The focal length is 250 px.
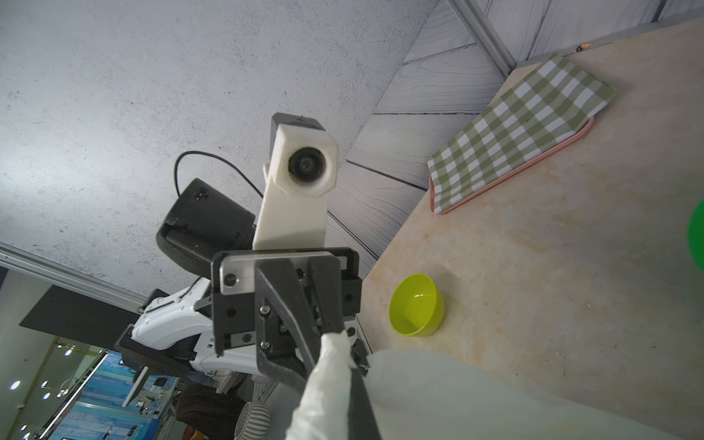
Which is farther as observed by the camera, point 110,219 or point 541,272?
point 110,219

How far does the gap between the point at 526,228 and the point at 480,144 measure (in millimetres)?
242

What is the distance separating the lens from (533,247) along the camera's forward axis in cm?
36.5

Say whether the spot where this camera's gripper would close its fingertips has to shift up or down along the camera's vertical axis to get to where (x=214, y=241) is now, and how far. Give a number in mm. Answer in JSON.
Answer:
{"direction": "up", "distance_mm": 45}

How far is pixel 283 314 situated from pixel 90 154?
68.4cm

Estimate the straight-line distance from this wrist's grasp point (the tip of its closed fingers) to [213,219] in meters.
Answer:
0.169

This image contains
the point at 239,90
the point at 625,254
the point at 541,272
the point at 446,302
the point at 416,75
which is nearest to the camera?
the point at 625,254

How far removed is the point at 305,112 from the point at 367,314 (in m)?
0.479

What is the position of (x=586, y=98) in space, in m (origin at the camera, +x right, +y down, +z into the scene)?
(0.379, -0.201, 0.391)

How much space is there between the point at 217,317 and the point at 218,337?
0.013 meters

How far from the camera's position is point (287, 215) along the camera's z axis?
154mm

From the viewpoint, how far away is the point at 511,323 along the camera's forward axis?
0.341m

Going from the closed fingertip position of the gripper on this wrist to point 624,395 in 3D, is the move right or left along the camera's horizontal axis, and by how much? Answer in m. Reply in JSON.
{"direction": "right", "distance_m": 0.264}

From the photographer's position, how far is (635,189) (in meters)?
0.301

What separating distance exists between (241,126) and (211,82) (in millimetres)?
96

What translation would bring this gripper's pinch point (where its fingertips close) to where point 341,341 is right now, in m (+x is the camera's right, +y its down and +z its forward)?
(-0.003, -0.011, 0.002)

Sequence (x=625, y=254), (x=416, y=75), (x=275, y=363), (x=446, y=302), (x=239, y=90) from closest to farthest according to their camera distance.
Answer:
1. (x=275, y=363)
2. (x=625, y=254)
3. (x=446, y=302)
4. (x=239, y=90)
5. (x=416, y=75)

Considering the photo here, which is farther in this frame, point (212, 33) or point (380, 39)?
point (380, 39)

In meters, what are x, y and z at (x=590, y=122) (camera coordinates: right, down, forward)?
(0.368, -0.158, 0.373)

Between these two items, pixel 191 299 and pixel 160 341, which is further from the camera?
pixel 160 341

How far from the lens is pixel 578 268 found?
1.014ft

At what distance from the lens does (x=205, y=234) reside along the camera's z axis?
0.204 metres

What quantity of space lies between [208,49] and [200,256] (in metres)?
0.519

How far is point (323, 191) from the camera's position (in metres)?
0.143

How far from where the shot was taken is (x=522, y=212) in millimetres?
405

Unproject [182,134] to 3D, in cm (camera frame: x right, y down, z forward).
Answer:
(-36.8, -20.8, 54.9)

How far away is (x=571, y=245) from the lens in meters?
0.326
